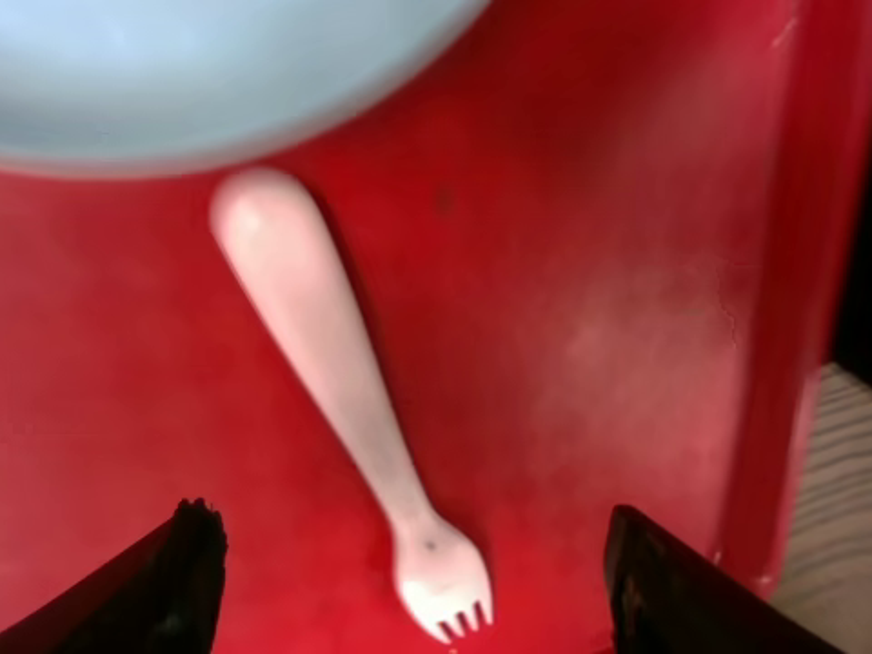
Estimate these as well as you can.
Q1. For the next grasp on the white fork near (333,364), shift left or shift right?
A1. Pretty sure it's left.

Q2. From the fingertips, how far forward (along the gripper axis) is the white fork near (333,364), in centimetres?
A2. The white fork near (333,364): 5.2 cm.

